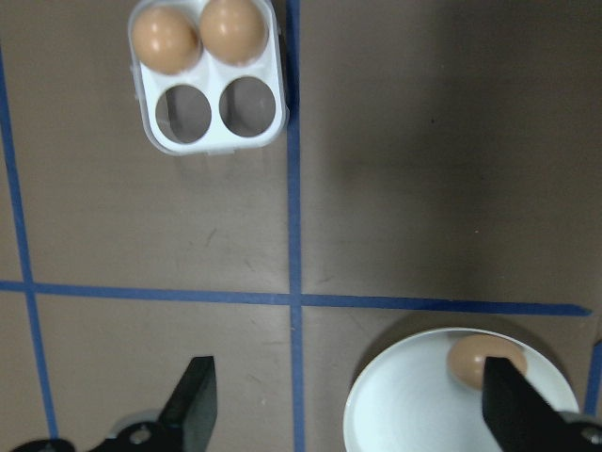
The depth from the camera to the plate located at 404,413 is thirty-six centimetres.
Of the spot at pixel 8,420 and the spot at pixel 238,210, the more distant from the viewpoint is the spot at pixel 8,420.
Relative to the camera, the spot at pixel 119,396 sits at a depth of forty centimetres.
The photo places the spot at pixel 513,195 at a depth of thirty-two centimetres.
